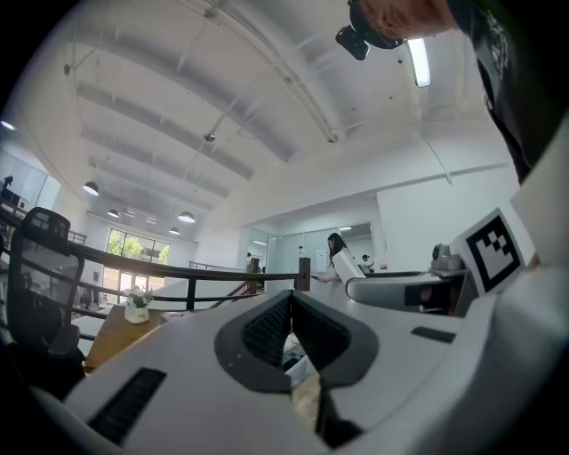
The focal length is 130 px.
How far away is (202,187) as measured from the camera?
4170 mm

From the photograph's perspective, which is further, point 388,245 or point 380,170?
point 388,245

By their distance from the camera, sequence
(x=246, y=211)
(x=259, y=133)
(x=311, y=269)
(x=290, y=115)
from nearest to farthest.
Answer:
(x=290, y=115) → (x=259, y=133) → (x=246, y=211) → (x=311, y=269)

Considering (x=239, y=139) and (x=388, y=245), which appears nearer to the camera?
(x=388, y=245)

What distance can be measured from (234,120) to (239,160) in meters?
1.432

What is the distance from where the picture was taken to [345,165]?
214.9cm

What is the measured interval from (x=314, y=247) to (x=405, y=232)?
8.882 ft

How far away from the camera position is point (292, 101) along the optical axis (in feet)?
6.203

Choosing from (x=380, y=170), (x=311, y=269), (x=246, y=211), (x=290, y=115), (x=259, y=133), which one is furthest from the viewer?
(x=311, y=269)

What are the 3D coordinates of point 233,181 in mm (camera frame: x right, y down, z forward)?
(-1861, -1553, 4290)

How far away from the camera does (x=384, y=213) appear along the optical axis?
8.582ft

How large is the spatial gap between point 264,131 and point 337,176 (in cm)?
184.4

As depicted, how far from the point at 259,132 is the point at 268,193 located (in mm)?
1411

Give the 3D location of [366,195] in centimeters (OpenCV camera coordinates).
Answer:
(125.9, -51.0, 193.6)

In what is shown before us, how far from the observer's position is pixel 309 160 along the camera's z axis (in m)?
2.709

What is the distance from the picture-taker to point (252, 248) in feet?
16.318

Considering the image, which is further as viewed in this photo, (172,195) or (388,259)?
(172,195)

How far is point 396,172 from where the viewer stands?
1.580 metres

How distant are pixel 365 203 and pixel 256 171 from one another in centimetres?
345.0

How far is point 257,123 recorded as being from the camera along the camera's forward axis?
2.326m

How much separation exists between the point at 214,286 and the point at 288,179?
9.093 feet

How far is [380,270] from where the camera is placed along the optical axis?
2.389 m

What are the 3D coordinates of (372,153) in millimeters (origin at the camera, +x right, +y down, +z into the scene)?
(1435, -1245, 1876)
